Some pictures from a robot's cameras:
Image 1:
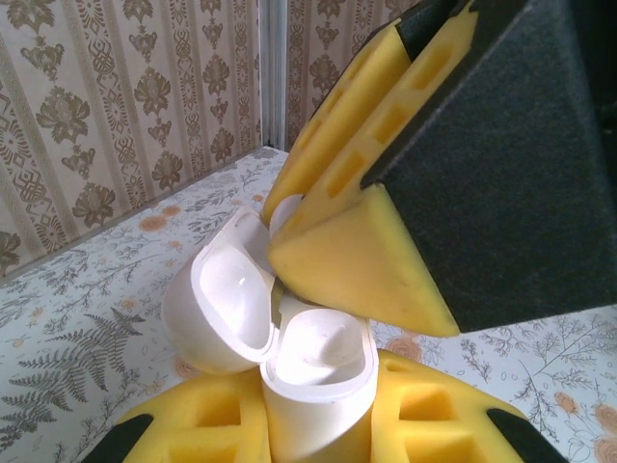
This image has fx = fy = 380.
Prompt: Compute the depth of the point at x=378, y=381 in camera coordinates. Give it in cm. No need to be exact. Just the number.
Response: 7

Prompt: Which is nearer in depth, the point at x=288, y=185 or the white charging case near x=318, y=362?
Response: white charging case near x=318, y=362

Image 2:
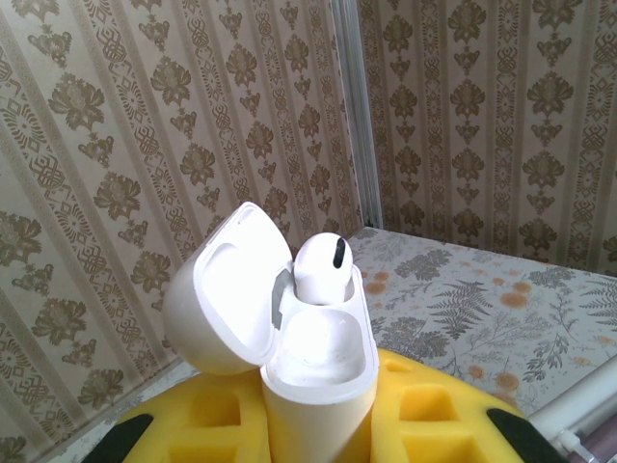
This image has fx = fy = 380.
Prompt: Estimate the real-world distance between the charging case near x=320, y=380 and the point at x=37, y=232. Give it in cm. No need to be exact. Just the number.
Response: 57

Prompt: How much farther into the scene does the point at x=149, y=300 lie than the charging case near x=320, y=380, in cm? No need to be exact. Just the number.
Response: 56

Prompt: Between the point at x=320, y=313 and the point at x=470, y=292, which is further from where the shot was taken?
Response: point at x=470, y=292

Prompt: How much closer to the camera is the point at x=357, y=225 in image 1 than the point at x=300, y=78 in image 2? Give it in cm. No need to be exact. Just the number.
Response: 71

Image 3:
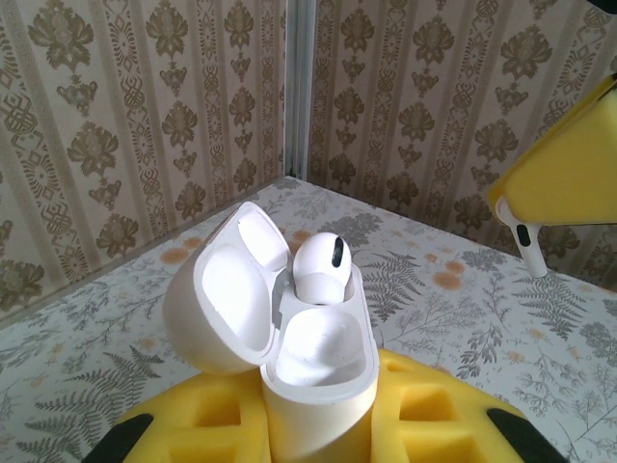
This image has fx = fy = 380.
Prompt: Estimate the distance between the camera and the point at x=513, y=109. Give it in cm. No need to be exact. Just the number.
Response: 59

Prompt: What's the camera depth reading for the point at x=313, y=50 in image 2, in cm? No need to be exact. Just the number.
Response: 79

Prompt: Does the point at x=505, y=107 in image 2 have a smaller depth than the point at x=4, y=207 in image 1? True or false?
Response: false

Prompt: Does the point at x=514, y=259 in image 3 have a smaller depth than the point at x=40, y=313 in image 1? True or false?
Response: false

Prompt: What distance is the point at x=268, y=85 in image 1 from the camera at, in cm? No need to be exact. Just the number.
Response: 80

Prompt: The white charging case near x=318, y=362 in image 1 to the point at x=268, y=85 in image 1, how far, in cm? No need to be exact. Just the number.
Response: 81

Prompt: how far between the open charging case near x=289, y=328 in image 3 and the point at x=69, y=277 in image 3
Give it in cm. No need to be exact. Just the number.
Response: 56

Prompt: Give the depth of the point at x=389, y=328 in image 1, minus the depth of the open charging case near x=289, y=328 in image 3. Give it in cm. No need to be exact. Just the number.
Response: 36

